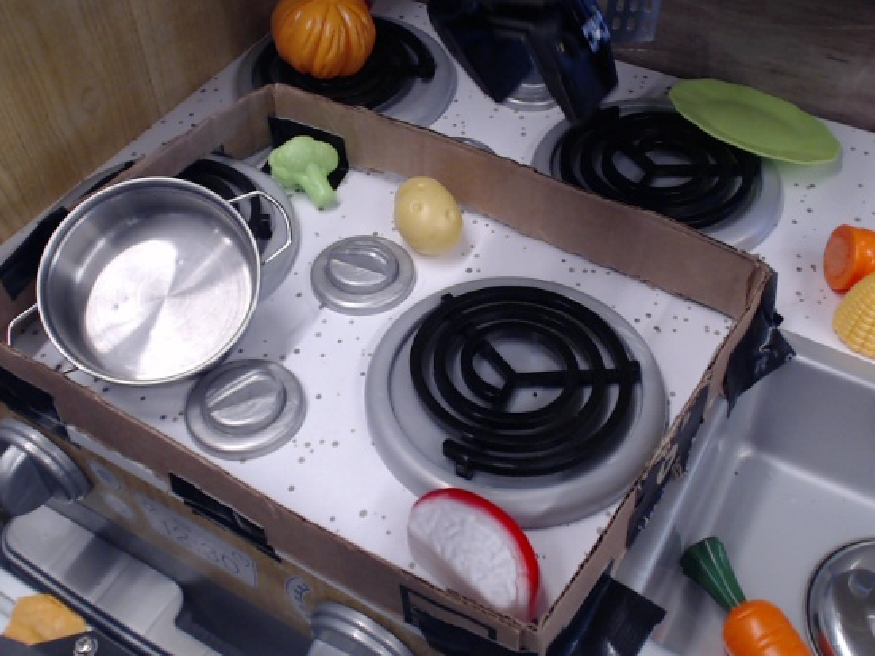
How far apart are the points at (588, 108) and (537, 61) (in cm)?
3.3
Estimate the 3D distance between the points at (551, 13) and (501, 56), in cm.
7.4
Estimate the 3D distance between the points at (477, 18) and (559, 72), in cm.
5.6
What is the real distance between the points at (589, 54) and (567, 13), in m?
0.029
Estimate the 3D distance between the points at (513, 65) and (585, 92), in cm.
5.8
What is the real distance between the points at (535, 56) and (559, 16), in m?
0.020
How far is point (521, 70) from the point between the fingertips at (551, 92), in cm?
2.7
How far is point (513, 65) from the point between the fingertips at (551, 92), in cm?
2.7
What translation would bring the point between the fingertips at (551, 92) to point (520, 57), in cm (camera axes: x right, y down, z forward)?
-1.3, -1.9, 1.7
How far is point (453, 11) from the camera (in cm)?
41.4
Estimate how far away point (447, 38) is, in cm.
41.8
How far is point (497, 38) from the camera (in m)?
0.427
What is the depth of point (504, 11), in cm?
39.1
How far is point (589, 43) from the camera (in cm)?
35.8
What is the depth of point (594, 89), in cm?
39.2
